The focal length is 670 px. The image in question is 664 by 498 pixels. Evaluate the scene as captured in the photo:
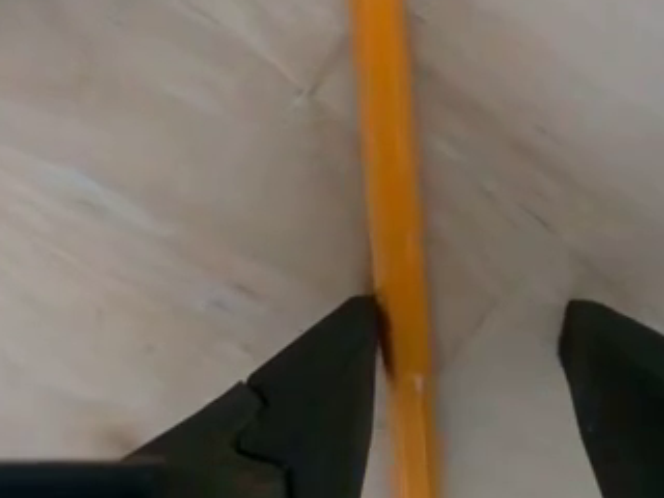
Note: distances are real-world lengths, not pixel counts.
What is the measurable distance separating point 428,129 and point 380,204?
12 mm

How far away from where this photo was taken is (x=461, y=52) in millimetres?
80

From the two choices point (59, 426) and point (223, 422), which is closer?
point (223, 422)

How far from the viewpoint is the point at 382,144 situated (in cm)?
8.4

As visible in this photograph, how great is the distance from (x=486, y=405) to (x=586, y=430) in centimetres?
1.6

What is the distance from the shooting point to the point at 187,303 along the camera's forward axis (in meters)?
0.09

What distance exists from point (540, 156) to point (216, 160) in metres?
0.04

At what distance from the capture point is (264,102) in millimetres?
84

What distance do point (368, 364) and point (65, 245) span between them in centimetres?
4.1

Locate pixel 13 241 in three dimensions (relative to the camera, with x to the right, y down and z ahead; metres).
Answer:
(-0.039, -0.001, 0.088)

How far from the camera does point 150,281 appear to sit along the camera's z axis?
0.09m

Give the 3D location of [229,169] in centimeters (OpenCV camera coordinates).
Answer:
(-1.3, -1.0, 8.6)

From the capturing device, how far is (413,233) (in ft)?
0.29

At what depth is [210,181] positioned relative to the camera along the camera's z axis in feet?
0.28

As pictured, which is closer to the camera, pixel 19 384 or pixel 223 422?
pixel 223 422

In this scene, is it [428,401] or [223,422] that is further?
[428,401]

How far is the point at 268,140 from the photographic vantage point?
8.5 cm
